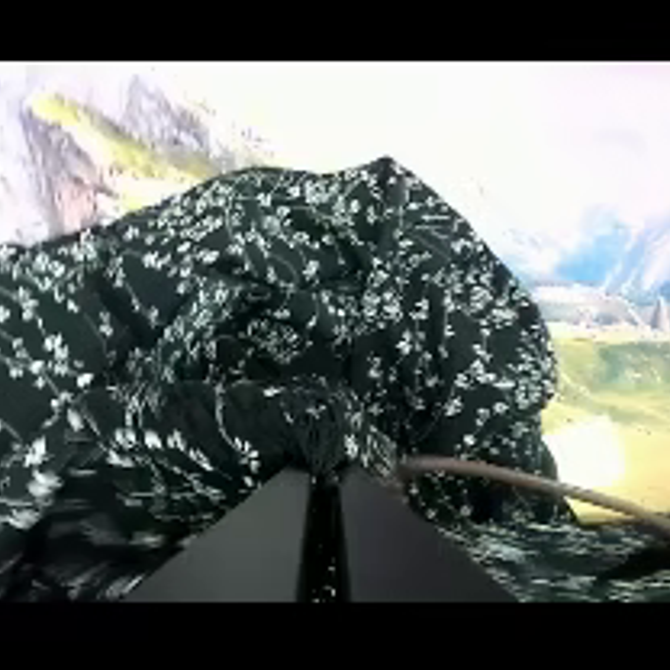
<question>Which lies at the greater depth: point x=46, y=127 or point x=11, y=365?</question>
<answer>point x=46, y=127</answer>
<question>What's the camera depth reading for point x=462, y=574?</question>
<answer>approximately 11.0 centimeters</answer>
<question>Which of point x=307, y=368 and point x=574, y=462 is at the front, depth-wise?</question>
<answer>point x=307, y=368</answer>
<question>Please tell me the depth of point x=645, y=204 as seen from the camera.</question>
<answer>approximately 67.8 centimeters</answer>
<question>Find out if point x=301, y=185 is farther than 28 centimeters from the camera
Return a boolean.</question>
<answer>true</answer>
<question>How far is it from point x=574, y=462 over to point x=11, y=365?</question>
<answer>approximately 39.9 centimeters</answer>
<question>Point x=301, y=185 to point x=307, y=368, how far?</question>
<answer>approximately 11.2 centimeters</answer>
<question>Compute the norm of the vector from point x=462, y=574 to point x=645, y=204.</question>
<answer>approximately 63.7 centimeters</answer>
